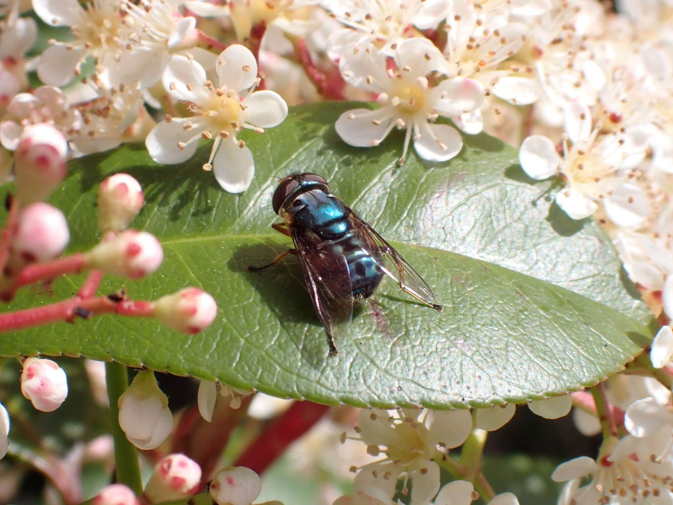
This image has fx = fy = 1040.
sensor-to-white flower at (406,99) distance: 0.074 m
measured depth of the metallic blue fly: 0.067 m
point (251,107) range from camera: 0.070 m
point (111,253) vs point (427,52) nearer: Point (111,253)
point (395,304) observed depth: 0.066 m
